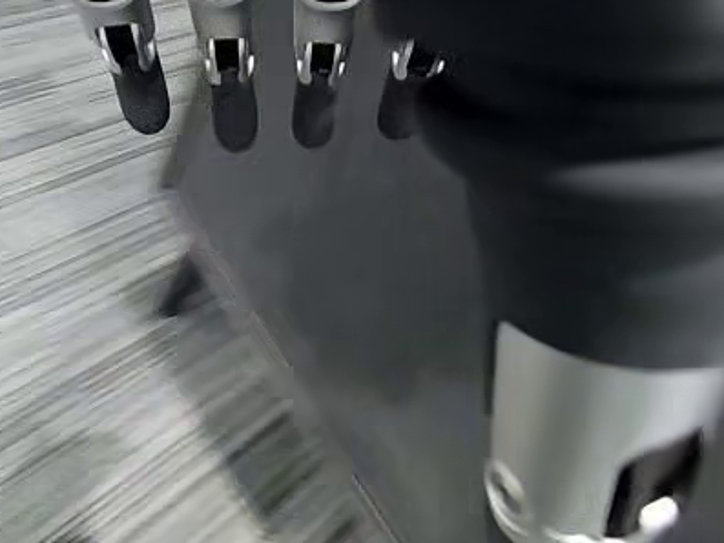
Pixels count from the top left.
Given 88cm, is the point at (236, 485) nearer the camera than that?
Yes.

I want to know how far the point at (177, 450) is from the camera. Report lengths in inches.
About 23.1in from the camera.

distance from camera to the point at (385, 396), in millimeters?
Somewhere near 379mm.

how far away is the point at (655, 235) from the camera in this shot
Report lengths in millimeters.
Close to 74mm.

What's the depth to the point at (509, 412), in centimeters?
The point at (509, 412) sits about 10.5cm away.

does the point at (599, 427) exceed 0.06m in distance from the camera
Yes.

